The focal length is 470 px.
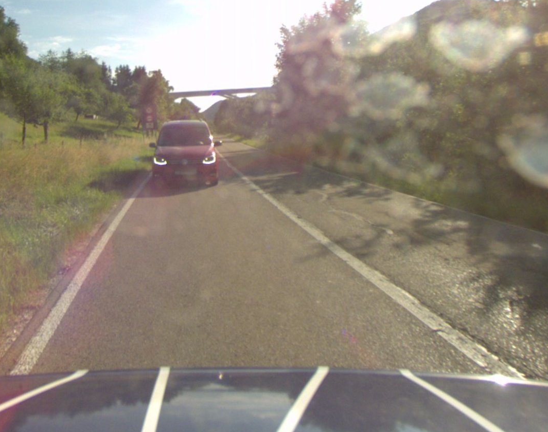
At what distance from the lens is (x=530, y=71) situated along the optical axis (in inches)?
450

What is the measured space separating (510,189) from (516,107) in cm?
179

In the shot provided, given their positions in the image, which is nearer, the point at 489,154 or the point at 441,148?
the point at 489,154

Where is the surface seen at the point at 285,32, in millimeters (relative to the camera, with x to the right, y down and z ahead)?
(569, -10068, 25366)

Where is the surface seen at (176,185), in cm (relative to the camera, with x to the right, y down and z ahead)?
(-286, -85, 1329)

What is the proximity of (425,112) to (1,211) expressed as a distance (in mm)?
15159

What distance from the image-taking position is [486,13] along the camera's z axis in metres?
16.3

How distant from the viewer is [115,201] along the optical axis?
9.90 metres

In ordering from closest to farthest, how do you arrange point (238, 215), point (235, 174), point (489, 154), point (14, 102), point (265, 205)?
point (238, 215), point (265, 205), point (489, 154), point (235, 174), point (14, 102)

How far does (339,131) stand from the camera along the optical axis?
62.2ft

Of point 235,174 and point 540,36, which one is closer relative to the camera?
point 540,36

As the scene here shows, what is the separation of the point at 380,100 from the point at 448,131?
3080mm

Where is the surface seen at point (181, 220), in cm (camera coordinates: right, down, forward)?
(-173, 9, 850)

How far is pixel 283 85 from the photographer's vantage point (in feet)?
83.4

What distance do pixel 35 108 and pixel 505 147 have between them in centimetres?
2232

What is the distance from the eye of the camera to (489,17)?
1693 centimetres

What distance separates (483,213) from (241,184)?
6396mm

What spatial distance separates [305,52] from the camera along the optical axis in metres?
24.6

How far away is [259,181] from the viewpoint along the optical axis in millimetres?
14305

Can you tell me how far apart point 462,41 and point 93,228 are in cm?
1667

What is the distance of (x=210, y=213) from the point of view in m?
9.11

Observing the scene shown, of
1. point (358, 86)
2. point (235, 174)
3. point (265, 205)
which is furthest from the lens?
point (358, 86)

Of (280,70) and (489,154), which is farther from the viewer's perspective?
(280,70)
